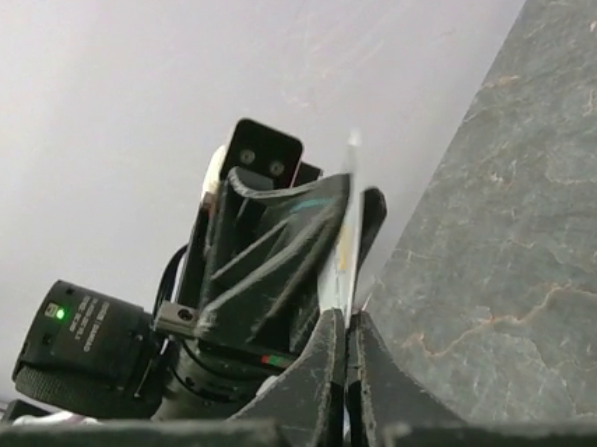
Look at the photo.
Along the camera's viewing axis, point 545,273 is 38 centimetres out.
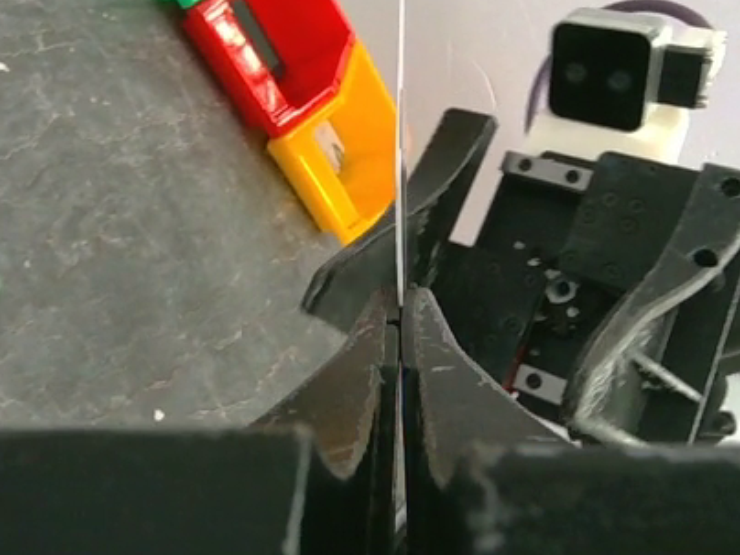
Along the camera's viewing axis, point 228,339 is 48 centimetres out.
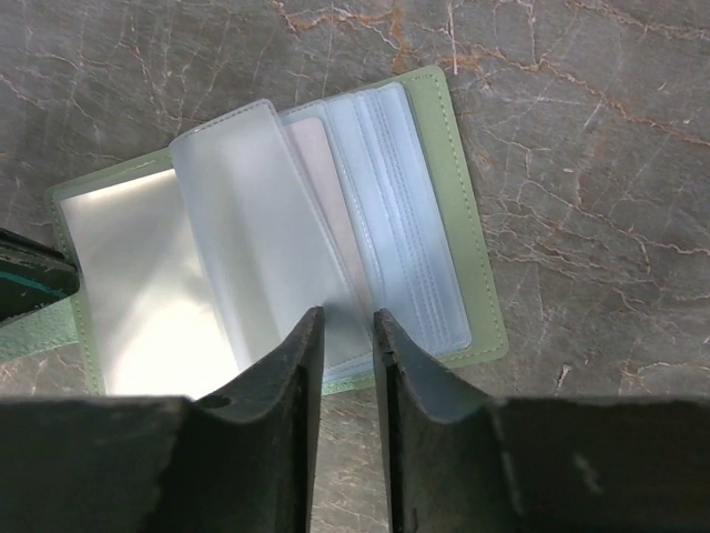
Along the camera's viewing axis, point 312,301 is 16 centimetres out.
